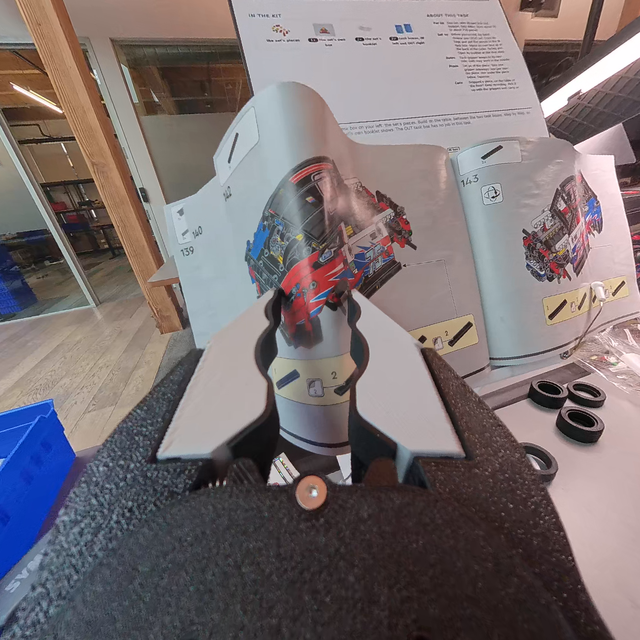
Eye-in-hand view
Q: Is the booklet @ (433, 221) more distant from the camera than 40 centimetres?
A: Nope.
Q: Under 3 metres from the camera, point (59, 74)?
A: Yep.
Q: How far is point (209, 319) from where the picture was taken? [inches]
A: 8.7 inches.
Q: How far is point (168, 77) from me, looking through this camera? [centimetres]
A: 313.5 centimetres.
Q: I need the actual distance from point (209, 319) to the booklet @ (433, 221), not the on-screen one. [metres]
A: 0.200 metres.
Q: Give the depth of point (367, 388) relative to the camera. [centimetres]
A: 7.9 centimetres.
